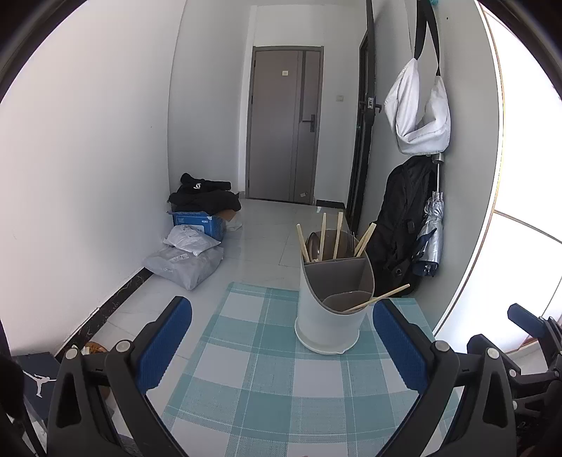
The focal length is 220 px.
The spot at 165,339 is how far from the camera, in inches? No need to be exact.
3 inches
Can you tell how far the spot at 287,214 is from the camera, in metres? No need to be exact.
2.24 metres
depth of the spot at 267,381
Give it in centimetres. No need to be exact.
27 centimetres
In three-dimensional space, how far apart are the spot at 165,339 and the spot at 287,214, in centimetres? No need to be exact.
219 centimetres
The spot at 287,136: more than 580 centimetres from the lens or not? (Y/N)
N
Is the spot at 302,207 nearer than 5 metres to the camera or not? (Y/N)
Y
